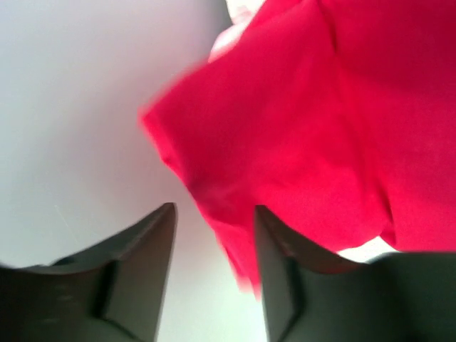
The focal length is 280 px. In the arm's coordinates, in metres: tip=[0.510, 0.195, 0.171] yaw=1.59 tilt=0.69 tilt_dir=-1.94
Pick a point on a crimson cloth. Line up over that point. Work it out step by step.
Crimson cloth: at (322, 121)
Going straight down, the gripper lands at: (239, 185)
Offset right in the image ≈ 0.025 m
Offset up in the image ≈ 0.030 m
Image right, in the arm's axes = (cos(yaw), sin(yaw)) = (cos(1.59), sin(1.59)) = (-0.019, 1.000)
Image up, in the arm's axes = (-sin(yaw), cos(yaw)) = (-1.000, -0.019)
Move = offset right × image right + offset up × image up = 0.025 × (-0.019, 1.000) + 0.030 × (-1.000, -0.019) = (-0.030, 0.024) m
Target = tip + move = (0.510, 0.195) + (-0.030, 0.024) = (0.480, 0.219) m
Distance to move = √((-0.030)² + 0.024²) = 0.038 m
Lined up already (within 0.02 m)? 0.038 ≥ 0.02, so no
